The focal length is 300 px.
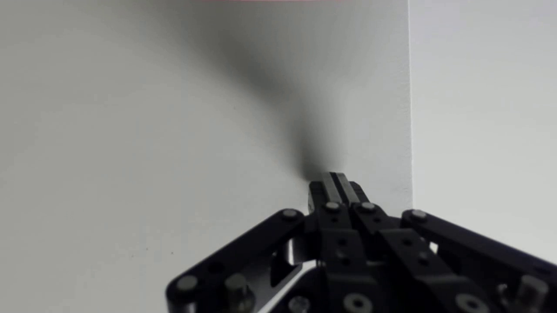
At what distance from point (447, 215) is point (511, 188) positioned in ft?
0.211

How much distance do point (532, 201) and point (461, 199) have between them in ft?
0.215

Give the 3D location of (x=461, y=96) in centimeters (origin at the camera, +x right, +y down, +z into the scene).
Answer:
(16.3, -5.2, 25.9)

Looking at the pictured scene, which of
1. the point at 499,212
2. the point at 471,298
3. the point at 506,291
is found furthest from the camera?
the point at 499,212

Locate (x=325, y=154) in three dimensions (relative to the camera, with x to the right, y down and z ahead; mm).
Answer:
(33, -1, 191)

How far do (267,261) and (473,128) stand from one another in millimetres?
238

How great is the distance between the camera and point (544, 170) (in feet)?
0.846

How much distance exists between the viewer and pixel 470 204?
0.795 ft

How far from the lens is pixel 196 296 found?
3.24 inches

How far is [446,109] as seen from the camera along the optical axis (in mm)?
256

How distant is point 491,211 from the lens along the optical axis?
24.5cm

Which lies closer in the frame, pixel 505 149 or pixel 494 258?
pixel 494 258

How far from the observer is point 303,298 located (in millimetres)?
82

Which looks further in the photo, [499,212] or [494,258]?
[499,212]

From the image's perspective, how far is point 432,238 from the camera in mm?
112

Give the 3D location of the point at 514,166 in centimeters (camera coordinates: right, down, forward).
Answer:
(20.5, 0.9, 25.4)

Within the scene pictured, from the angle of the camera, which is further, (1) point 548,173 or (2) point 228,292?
(1) point 548,173

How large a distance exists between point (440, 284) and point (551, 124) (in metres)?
0.284

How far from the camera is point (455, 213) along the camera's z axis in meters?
0.239

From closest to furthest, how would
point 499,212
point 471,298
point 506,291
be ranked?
point 471,298, point 506,291, point 499,212

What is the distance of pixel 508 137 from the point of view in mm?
259

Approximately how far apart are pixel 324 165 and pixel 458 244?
0.314 feet
